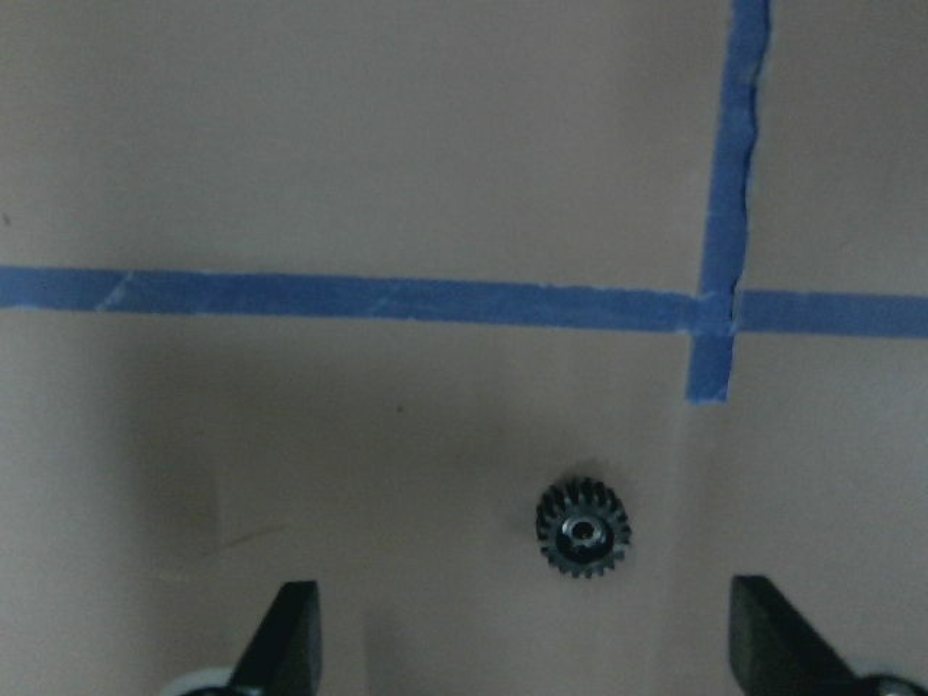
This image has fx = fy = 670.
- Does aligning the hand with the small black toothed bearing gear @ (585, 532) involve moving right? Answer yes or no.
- Yes
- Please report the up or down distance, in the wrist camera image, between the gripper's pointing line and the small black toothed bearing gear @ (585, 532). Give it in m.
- Looks like 0.013 m up.
